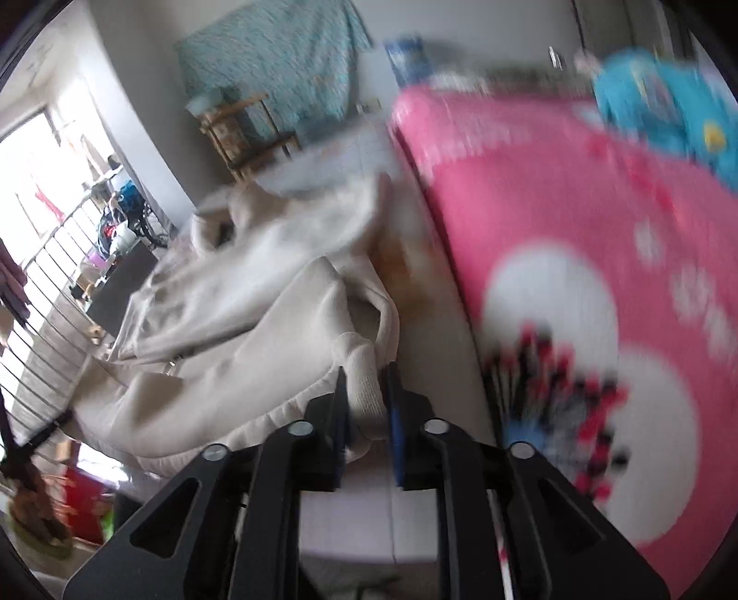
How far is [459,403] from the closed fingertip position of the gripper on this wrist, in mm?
56

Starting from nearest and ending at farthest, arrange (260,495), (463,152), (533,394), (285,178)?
(260,495) < (533,394) < (463,152) < (285,178)

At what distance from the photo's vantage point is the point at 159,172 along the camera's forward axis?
1.320m

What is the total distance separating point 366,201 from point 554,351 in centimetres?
23.5

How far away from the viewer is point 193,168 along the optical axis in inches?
59.24

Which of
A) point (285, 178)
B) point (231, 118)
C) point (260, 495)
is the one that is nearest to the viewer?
point (260, 495)

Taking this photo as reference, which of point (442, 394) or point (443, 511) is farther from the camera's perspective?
point (442, 394)

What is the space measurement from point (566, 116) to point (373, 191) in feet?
1.342

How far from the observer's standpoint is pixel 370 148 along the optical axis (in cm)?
47.0

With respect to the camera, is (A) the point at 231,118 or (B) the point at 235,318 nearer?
(B) the point at 235,318

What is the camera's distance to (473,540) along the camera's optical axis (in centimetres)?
3.9

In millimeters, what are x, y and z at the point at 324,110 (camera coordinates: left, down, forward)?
(287, -1346, 1605)

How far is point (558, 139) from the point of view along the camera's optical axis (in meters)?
0.268

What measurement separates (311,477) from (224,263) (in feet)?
1.144

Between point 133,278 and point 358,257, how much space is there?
1.649m

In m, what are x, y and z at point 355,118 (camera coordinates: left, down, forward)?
(0.069, -1.298, 1.667)

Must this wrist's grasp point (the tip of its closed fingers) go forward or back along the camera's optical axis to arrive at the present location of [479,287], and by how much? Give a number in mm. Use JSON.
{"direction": "forward", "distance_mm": 63}

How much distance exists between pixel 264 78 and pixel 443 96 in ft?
5.433

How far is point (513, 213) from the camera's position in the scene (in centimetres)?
19.9

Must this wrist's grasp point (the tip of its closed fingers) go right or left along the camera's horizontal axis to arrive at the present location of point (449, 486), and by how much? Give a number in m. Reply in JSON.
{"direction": "right", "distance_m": 0.018}

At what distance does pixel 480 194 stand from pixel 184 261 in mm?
480

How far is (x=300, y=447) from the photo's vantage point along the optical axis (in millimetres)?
70

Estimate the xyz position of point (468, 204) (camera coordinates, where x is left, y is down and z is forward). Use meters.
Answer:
(-0.095, -0.094, 0.239)

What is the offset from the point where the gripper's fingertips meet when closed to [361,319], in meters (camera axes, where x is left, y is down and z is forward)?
(0.004, -0.028, 0.053)

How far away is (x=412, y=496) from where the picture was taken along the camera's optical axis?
0.379ft

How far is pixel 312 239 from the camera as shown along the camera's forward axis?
285 mm
